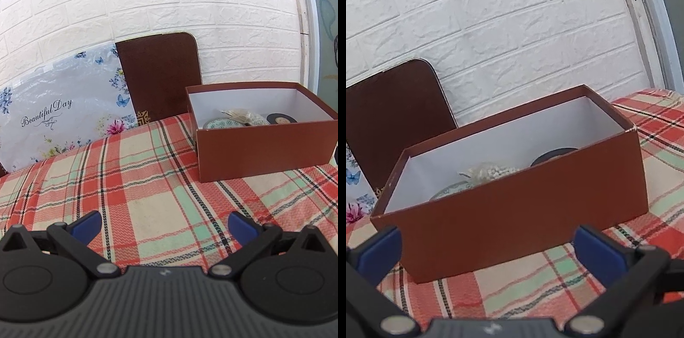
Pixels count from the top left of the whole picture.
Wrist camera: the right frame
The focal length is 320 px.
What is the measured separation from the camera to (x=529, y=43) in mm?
605

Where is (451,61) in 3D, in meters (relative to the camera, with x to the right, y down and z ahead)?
(-0.118, -0.203, 0.570)

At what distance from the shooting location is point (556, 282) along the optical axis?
0.28 m

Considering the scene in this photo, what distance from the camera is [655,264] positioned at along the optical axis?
82 millimetres

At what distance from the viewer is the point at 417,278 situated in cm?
33.8

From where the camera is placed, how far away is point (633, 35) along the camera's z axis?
0.67m

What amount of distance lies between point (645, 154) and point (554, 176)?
0.20 metres

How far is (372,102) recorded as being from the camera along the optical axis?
0.53 metres

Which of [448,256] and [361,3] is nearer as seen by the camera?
[448,256]

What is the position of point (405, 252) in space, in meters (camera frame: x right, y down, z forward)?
(-0.114, 0.089, 0.316)

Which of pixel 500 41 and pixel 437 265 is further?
pixel 500 41

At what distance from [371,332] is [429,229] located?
0.835 feet

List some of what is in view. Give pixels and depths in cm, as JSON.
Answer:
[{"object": "textured white brick wall", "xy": [441, 2], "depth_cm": 53.1}]

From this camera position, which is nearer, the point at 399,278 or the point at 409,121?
the point at 399,278

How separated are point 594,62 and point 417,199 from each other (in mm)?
475

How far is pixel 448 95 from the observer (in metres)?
0.59

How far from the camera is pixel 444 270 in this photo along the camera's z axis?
0.33 meters

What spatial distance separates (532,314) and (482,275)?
0.09 m
